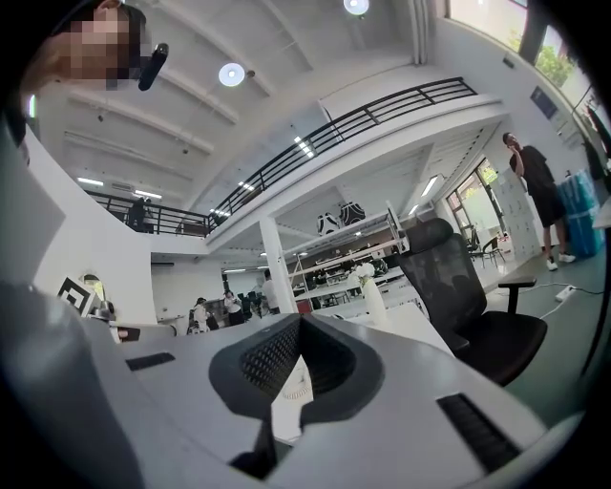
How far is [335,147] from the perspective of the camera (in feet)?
6.540

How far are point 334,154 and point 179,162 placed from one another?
6.230m

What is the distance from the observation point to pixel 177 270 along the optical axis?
3.718m

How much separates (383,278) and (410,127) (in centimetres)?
225.6

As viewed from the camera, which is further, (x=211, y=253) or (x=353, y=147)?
(x=211, y=253)

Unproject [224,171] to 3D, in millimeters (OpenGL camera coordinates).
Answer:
(-2627, 2336, -4114)

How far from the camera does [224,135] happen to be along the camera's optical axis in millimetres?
4165

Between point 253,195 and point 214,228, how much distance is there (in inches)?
78.95

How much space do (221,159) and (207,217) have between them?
2.022m

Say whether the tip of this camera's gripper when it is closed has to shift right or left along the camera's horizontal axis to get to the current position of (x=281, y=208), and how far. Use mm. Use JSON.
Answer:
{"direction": "left", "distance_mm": 420}

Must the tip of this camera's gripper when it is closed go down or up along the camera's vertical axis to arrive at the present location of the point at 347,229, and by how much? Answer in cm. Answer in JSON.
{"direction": "up", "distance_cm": 23.9}

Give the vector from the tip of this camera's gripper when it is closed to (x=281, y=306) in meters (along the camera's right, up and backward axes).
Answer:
(-0.404, -1.066, -2.277)

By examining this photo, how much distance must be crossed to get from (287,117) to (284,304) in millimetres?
4474

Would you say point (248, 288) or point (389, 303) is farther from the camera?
point (248, 288)

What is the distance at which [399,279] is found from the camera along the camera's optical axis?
7.422 ft

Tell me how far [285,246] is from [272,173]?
112.34 inches

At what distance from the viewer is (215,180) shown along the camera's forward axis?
14.088 feet

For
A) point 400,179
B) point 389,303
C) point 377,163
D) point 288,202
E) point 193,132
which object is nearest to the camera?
point 389,303

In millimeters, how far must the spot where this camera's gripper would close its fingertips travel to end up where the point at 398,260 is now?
897

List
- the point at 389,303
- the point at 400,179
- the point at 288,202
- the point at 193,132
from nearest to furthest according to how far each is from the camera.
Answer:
the point at 389,303
the point at 288,202
the point at 400,179
the point at 193,132

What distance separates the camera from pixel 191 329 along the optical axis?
280.3 centimetres

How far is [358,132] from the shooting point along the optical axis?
210.5 cm

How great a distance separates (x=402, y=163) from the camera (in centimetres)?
238.1

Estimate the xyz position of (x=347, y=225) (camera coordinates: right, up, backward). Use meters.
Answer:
(0.634, 0.240, -2.046)

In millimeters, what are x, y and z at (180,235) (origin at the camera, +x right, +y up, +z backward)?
(-3698, 205, -3528)

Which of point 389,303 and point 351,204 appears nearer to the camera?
point 389,303

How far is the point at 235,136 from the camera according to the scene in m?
3.832
